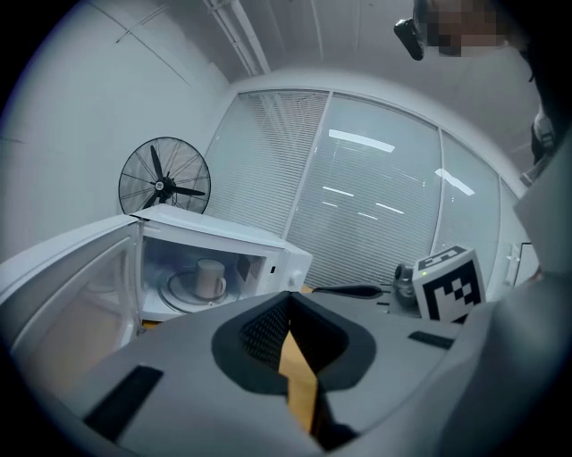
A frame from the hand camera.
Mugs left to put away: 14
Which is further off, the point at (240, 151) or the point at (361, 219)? The point at (240, 151)
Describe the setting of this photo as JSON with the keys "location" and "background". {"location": "indoor room", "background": "glass partition with blinds and a plain light wall"}
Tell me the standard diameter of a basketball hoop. 18 inches (about 46 cm)
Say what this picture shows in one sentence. A wide-angle view from behind a gripper shows an open white microwave with a mug inside, with a black fan and glass panels with blinds in the background.
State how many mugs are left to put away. 14 mugs
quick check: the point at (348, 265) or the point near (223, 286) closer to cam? The point near (223, 286)
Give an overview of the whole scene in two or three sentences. A gripper with dark fingertips reaches forward in an indoor room, seen through a fisheye lens. To the left, a white microwave stands open with a light-colored mug inside, and a black fan is behind it. Glass panels with blinds fill the background, a block with a black-and-white marker pattern sits on the right, and part of a person is visible at the upper right.
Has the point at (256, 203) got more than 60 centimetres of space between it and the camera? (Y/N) Y
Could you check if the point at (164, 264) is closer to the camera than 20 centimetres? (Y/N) N
